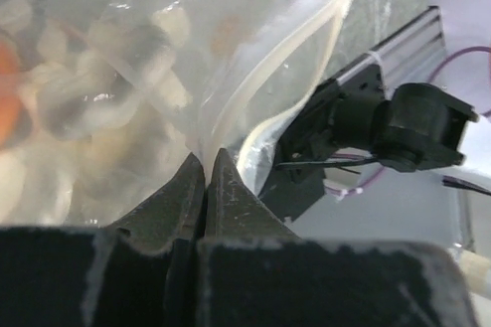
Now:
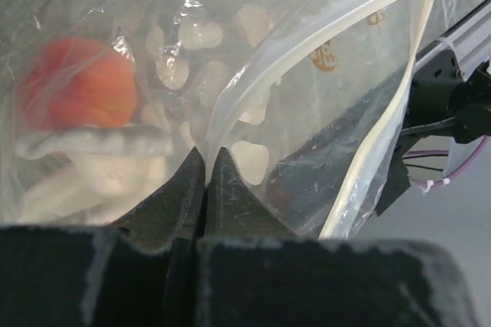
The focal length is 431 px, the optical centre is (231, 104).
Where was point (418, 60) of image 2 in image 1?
[346, 72]
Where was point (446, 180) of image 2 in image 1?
[359, 189]
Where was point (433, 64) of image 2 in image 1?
[360, 77]
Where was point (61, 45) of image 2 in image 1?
out of view
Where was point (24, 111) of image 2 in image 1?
out of view
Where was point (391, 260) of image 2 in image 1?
on the gripper
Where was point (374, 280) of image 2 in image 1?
on the gripper
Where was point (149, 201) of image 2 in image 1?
on the gripper
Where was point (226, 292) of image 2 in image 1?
on the gripper
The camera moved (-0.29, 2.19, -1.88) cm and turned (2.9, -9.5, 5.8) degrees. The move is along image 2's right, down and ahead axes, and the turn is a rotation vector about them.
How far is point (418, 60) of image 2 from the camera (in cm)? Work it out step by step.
Same point in image 1: (346, 72)
Lens distortion: small
With the camera's turn undone = (346, 72) rotated by (-2.9, 9.5, -5.8) degrees = (423, 77)
Shift in y = 77 - 60 = 17 px
Pixels from centre = 77 - 104 = -27 px
Depth = (focal length * move down - pixels from centre * move ahead) / shift = (431 * 2.19 - (-27) * (-1.88)) / 17 = (943.89 - 50.76) / 17 = 893.13 / 17 = 52.5 cm
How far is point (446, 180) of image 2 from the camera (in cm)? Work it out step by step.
Same point in image 1: (359, 189)
Lens distortion: small
With the camera's turn undone = (359, 189) rotated by (-2.9, 9.5, -5.8) degrees = (453, 200)
Shift in y = 200 - 180 = 20 px
Pixels from centre = 200 - 104 = 96 px
Depth = (focal length * move down - pixels from centre * move ahead) / shift = (431 * 2.19 - 96 * (-1.88)) / 20 = (943.89 - (-180.48)) / 20 = 1124.37 / 20 = 56.2 cm
